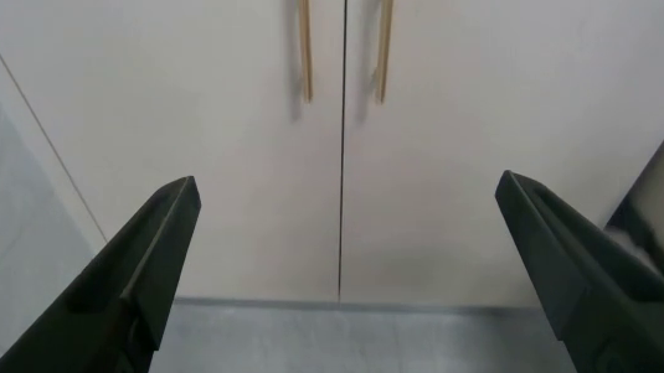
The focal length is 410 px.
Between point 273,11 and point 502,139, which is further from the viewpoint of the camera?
point 502,139

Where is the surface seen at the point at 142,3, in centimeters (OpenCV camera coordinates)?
(-19.8, -19.1, 42.1)

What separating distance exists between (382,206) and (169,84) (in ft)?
1.113

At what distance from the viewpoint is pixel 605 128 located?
0.514 m

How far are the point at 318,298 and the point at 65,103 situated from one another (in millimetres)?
541

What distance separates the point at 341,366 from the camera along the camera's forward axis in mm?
841

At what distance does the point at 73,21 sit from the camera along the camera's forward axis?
43.6cm

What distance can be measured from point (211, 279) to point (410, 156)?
45.4cm

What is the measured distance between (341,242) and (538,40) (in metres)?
0.401

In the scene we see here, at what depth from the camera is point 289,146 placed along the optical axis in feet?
1.792

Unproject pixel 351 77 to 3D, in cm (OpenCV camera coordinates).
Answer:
(2.2, -12.6, 47.4)

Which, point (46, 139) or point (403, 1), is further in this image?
point (46, 139)

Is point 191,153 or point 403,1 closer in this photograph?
point 403,1

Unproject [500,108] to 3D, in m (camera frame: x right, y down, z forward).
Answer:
(0.203, -0.094, 0.497)

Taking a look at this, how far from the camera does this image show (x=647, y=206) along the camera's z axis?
1.893 feet

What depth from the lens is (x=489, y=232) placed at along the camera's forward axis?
2.140 ft

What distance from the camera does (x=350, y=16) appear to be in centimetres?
42.7

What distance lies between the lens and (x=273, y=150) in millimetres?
550

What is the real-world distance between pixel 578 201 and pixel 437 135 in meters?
0.253

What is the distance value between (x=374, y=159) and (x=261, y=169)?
6.26 inches

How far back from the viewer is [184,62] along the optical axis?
465 millimetres
